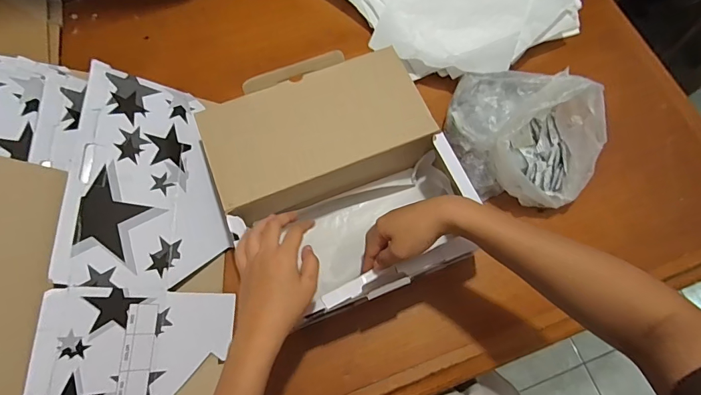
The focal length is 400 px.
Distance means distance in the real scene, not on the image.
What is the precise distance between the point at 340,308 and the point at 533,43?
1.616ft

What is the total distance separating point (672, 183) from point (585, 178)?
157mm

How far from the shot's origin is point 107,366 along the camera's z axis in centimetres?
43.2

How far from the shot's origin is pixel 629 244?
0.536 meters

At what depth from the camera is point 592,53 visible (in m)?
0.650

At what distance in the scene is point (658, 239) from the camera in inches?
21.89

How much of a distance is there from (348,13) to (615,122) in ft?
1.474

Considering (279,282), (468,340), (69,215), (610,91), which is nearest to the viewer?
(279,282)

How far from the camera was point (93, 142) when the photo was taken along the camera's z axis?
0.471 m

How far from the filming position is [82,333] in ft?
1.386

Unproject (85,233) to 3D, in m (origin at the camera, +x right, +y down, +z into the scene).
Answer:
(-0.293, 0.040, 0.446)

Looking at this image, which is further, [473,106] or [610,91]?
[610,91]

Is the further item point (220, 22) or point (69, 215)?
point (220, 22)

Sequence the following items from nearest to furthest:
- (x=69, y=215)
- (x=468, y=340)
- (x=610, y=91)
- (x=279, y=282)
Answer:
(x=279, y=282) → (x=69, y=215) → (x=468, y=340) → (x=610, y=91)

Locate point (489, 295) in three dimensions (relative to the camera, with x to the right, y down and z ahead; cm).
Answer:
(18.4, 12.9, 53.0)

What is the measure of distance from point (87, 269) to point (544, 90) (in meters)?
0.571

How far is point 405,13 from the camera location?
0.643 m

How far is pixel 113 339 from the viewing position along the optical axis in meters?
0.440

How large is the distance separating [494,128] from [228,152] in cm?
34.2

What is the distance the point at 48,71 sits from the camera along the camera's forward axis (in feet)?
1.638

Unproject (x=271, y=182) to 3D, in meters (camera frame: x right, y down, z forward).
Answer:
(-0.099, -0.019, 0.504)

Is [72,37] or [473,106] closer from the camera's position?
[473,106]

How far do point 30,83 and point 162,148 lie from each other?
155 millimetres
